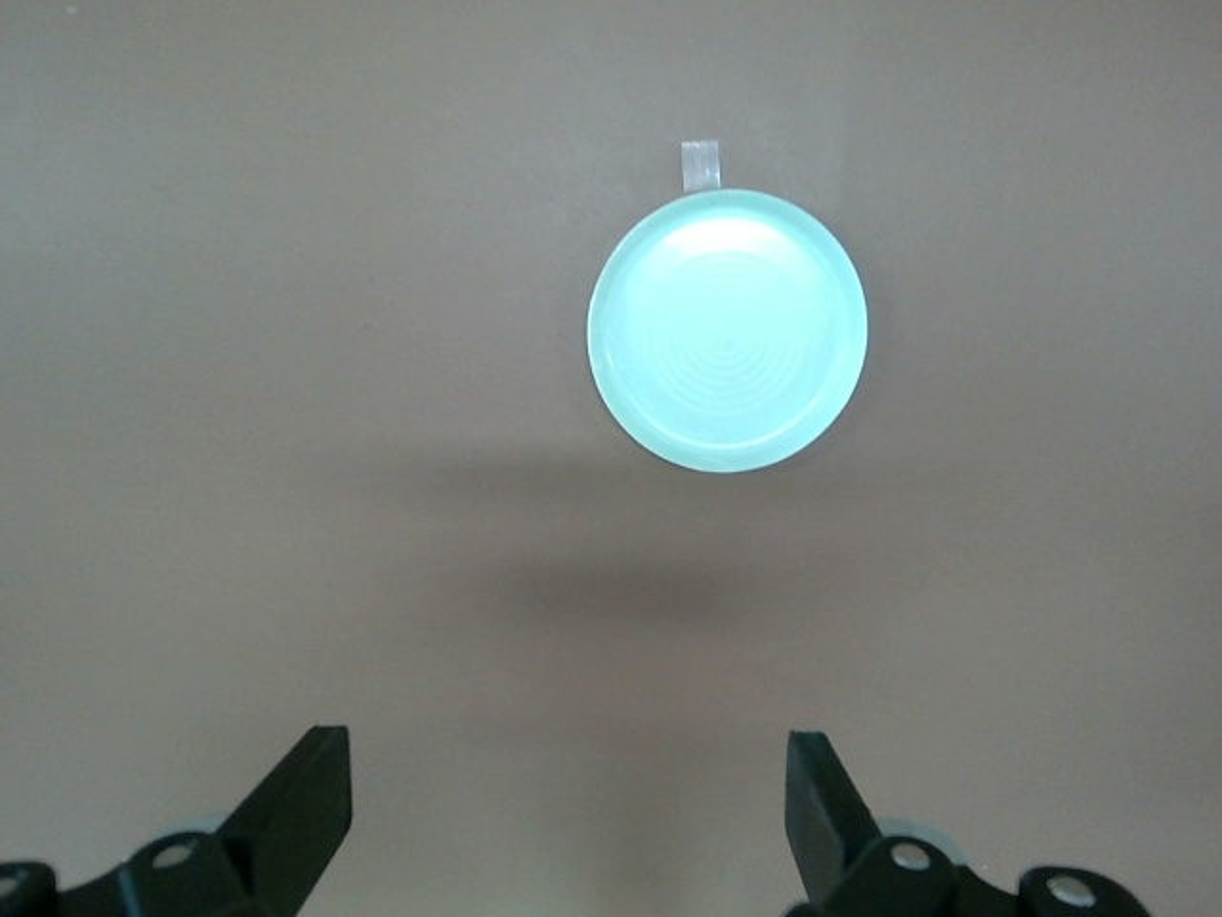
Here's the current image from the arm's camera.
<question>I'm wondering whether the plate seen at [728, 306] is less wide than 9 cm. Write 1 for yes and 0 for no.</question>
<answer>0</answer>
